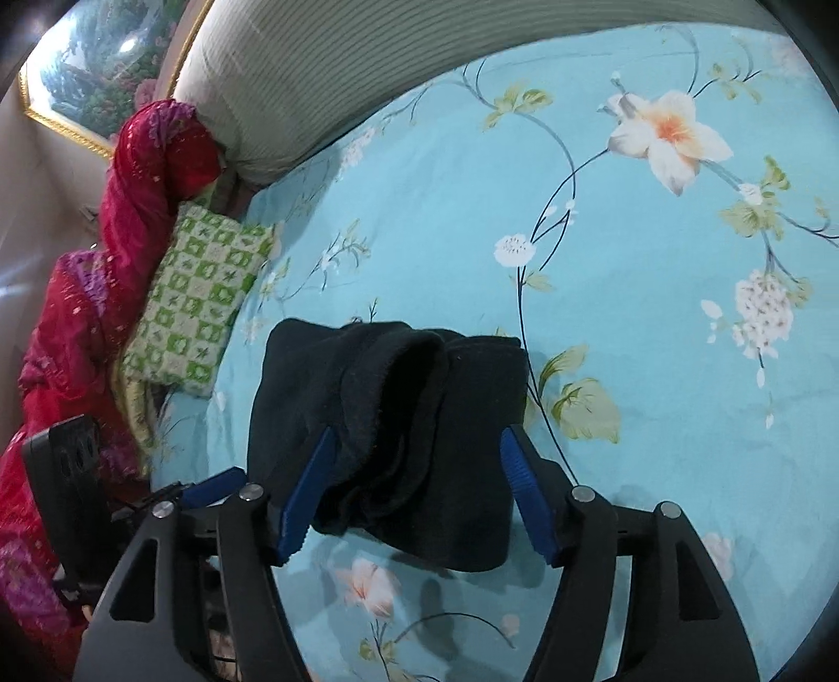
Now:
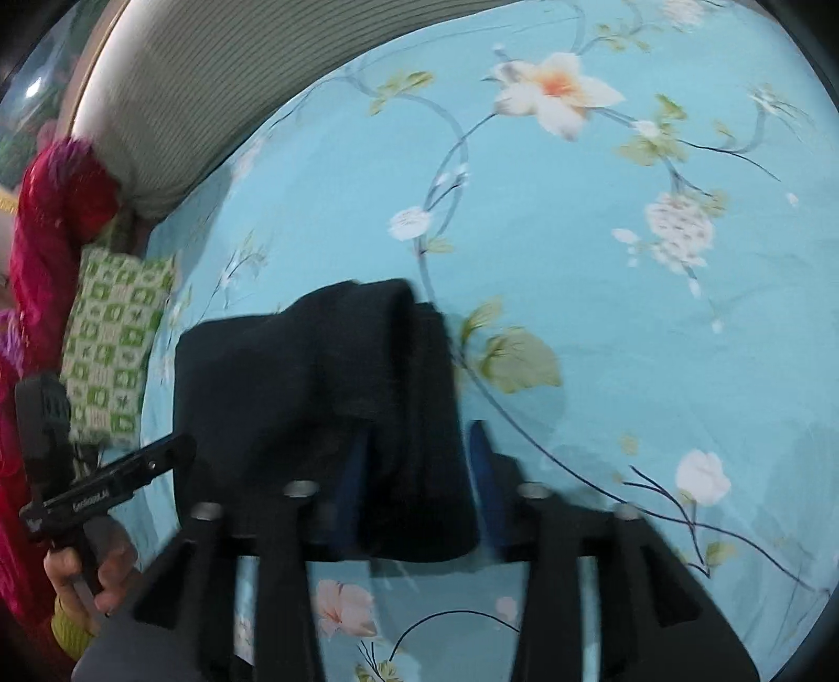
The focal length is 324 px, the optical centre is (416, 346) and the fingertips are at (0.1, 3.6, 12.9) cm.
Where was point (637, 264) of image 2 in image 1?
[715, 342]
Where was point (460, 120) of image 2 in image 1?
[573, 151]
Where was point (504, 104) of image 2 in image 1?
[618, 141]
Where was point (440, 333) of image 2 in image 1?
[518, 369]
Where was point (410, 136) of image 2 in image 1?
[523, 158]
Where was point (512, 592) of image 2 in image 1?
[520, 611]
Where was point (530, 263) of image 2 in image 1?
[618, 319]
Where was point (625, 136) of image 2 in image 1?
[730, 199]
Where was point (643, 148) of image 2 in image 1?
[745, 216]
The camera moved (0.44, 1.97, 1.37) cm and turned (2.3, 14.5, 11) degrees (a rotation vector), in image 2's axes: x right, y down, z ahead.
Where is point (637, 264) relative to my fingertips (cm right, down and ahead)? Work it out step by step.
In image 1: (715, 342)
Lens distortion: too large to triangulate
Depth by eye: about 13.9 cm
Right of the camera: about 11.8 cm
Down from the camera: about -4.4 cm
Offset = (right, down, depth) - fingertips = (11.8, -4.4, 13.9) - (0.1, 3.6, 12.9) = (11.7, -8.0, 1.0) cm
Between the fingers? no
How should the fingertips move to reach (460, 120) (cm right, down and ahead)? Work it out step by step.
In image 1: (573, 151)
Lens distortion: significant, but it mostly cancels in the depth
With the camera's turn undone = (573, 151) rotated by (-2.3, -14.5, -11) degrees = (445, 164)
Shift in y = 164 - 120 = 44 px
Pixels from centre = 164 - 346 = -182 px
Depth = (focal length * move down - pixels from centre * move ahead) / shift = (324 * 1.97 - (-182) * 1.37) / 44 = (638.28 - (-249.34)) / 44 = 887.62 / 44 = 20.2 cm
Right of the camera: about 3.4 cm
Down from the camera: about -17.3 cm
Offset = (right, down, depth) - fingertips = (3.4, -17.3, 20.2) - (0.1, 3.6, 12.9) = (3.3, -20.9, 7.3) cm
Between the fingers? no
